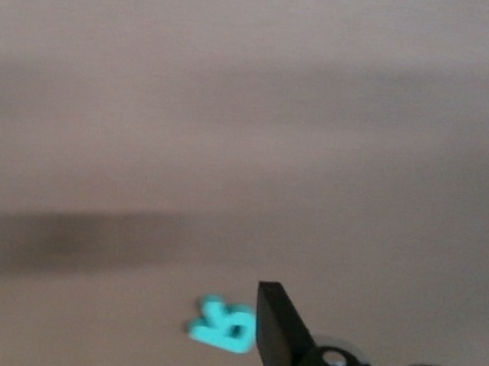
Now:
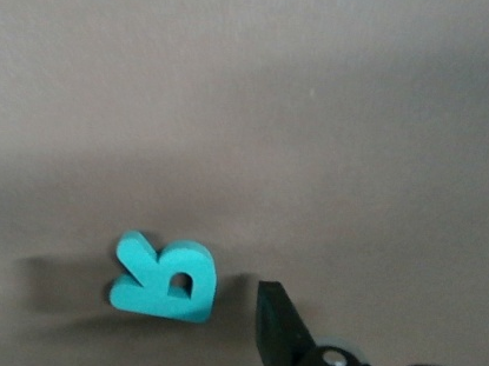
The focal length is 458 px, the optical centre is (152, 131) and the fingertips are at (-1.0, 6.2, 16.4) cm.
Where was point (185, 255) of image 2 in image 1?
[243, 317]
